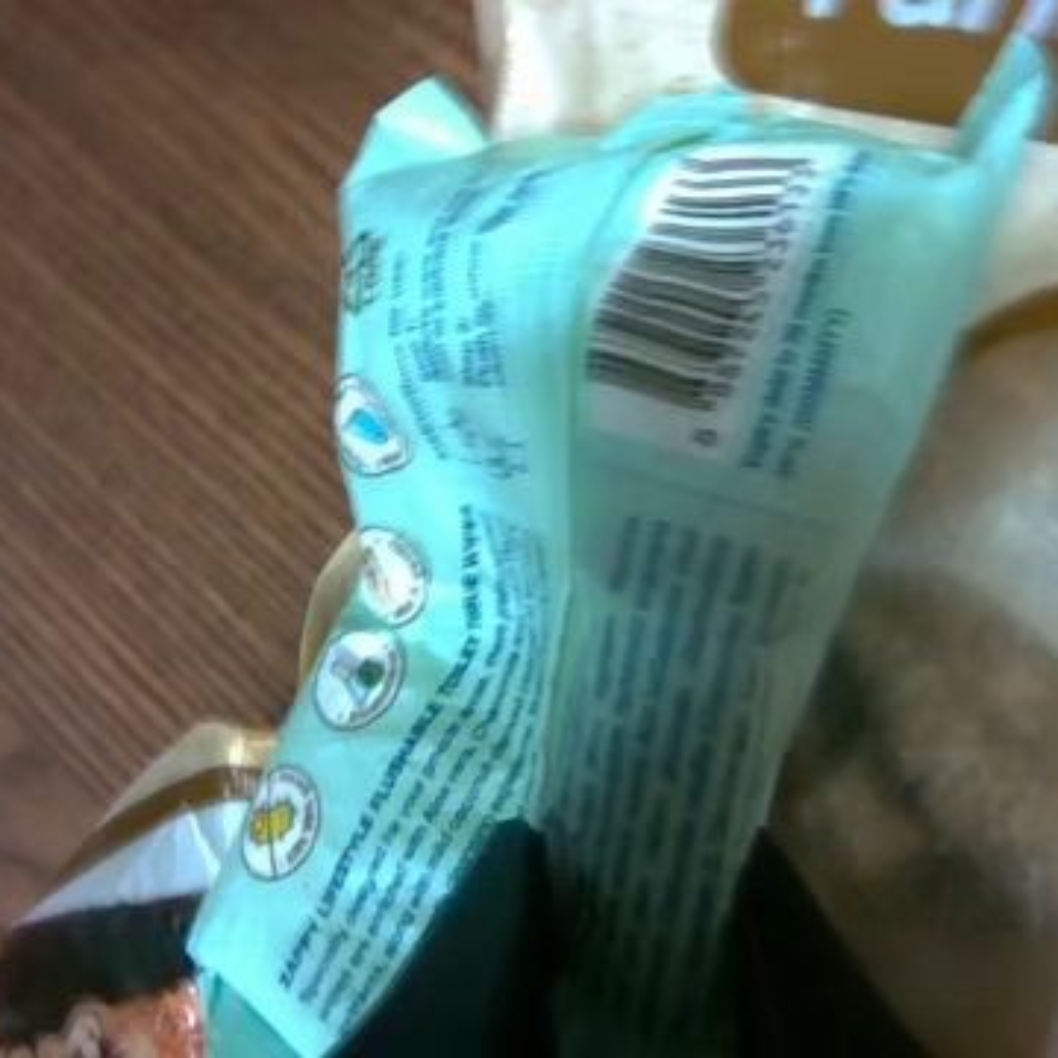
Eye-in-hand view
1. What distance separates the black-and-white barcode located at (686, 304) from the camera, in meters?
around 0.080 meters
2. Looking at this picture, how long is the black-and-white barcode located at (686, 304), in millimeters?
around 26 millimeters
